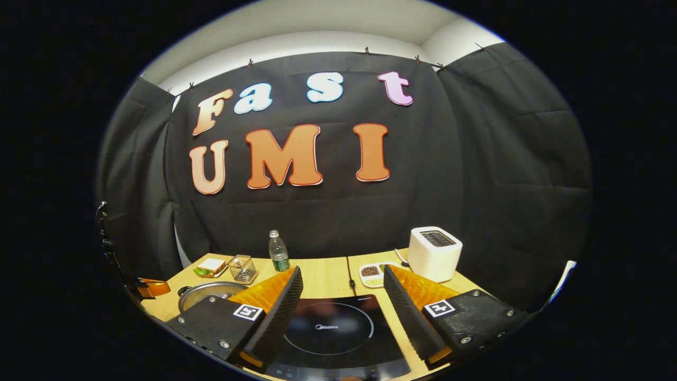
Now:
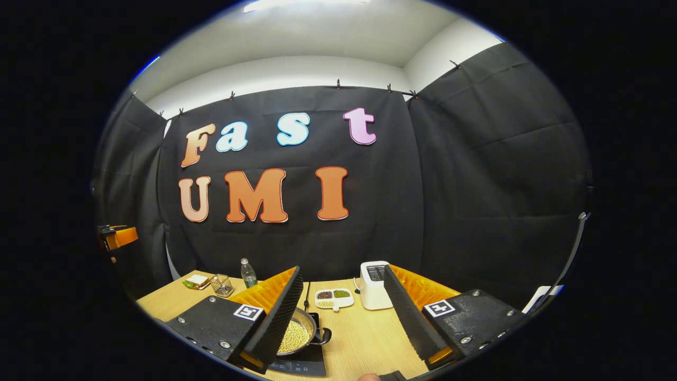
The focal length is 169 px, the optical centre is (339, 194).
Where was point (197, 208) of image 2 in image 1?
[211, 178]
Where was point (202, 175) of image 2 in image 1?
[218, 139]
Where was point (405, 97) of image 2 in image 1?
[434, 68]
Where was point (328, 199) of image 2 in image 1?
[367, 158]
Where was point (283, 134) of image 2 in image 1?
[314, 91]
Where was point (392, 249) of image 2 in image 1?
[434, 216]
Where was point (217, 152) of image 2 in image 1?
[235, 114]
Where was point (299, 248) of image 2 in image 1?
[335, 216]
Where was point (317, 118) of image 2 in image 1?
[350, 78]
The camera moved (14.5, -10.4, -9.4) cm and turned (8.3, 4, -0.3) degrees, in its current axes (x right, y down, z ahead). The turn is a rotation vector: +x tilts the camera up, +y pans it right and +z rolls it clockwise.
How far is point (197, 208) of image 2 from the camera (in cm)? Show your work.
Match in image 1: (211, 178)
Lens distortion: too large to triangulate
Estimated depth ~ 79.0 cm
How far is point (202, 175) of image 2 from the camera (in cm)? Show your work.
Match in image 1: (218, 139)
Lens distortion: too large to triangulate
Estimated depth ~ 80.5 cm
